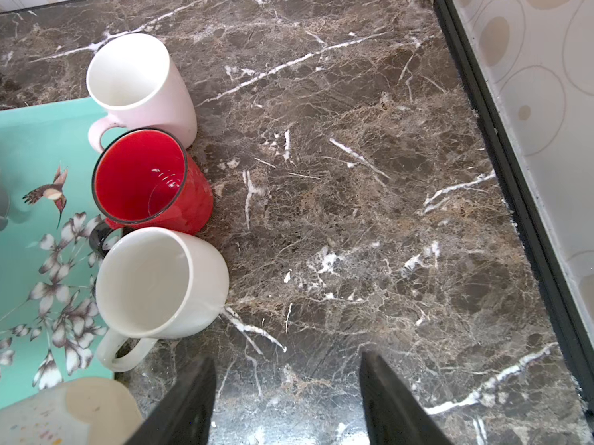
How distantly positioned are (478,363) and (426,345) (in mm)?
49

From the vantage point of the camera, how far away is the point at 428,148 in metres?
0.33

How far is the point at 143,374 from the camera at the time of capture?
0.27 m

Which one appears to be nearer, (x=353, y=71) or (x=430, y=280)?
(x=430, y=280)

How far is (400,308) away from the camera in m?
0.28

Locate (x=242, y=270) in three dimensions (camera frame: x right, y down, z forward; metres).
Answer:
(-0.062, 0.049, 0.297)

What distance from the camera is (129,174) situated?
0.26 meters

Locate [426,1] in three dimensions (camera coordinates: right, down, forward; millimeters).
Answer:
(184, -295, 383)

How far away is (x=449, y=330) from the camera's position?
0.28 meters

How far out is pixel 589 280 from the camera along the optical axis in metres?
0.31

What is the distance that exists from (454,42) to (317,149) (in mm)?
253

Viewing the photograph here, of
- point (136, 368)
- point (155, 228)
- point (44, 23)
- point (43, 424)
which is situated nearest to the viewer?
point (43, 424)

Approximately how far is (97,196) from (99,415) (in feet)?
0.54

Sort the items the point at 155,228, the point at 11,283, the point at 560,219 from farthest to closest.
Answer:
1. the point at 560,219
2. the point at 11,283
3. the point at 155,228

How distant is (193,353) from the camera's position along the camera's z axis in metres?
0.28

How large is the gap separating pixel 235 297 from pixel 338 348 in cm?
11.8

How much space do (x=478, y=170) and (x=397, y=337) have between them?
0.658ft

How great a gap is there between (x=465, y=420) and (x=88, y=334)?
1.258 ft

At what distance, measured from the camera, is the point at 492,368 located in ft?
0.88

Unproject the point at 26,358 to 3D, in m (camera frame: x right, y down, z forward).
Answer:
(-0.286, 0.134, 0.274)

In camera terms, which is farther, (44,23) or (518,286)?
(44,23)

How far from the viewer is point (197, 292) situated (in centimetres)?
21.8

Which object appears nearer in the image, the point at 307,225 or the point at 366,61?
the point at 307,225
